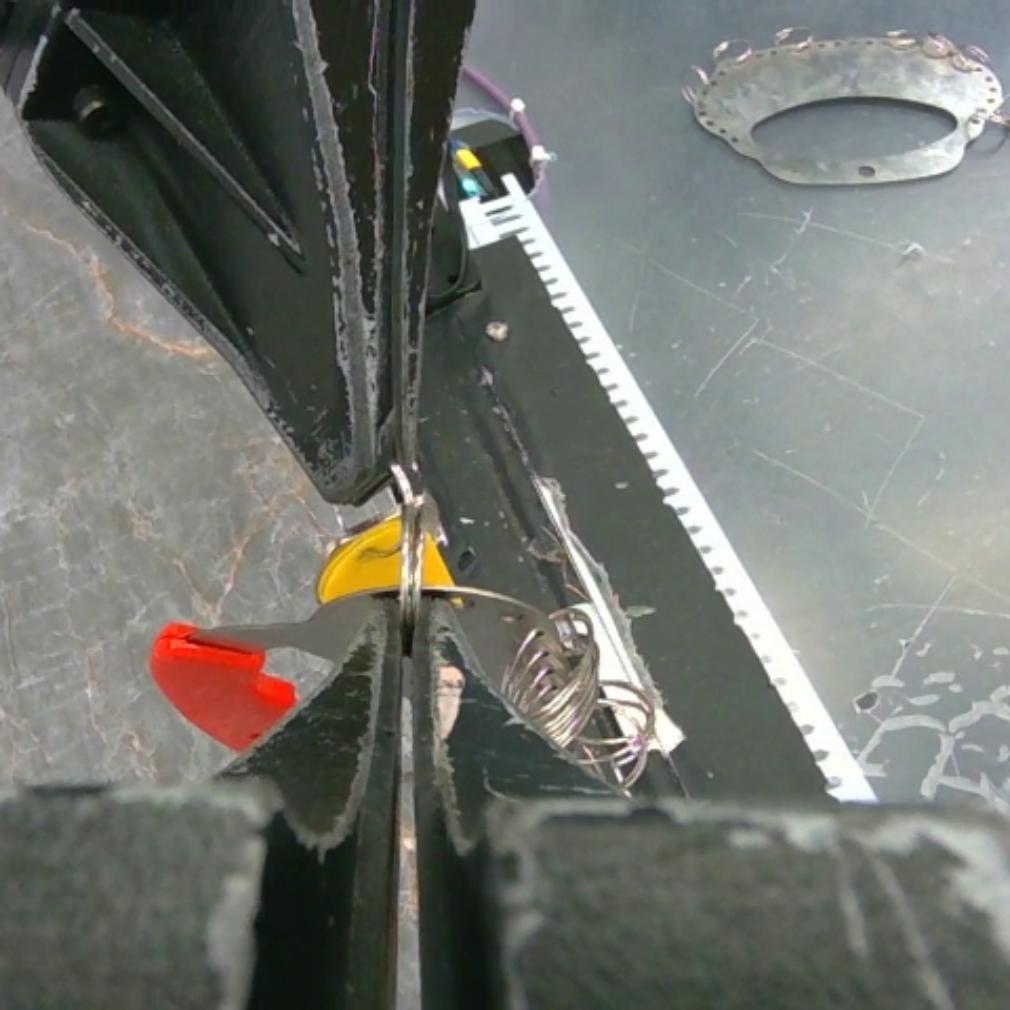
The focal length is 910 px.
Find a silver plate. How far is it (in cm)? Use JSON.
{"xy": [781, 78], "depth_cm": 54.7}
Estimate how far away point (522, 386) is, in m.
0.457
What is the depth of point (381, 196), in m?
0.124
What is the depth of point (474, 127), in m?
0.556
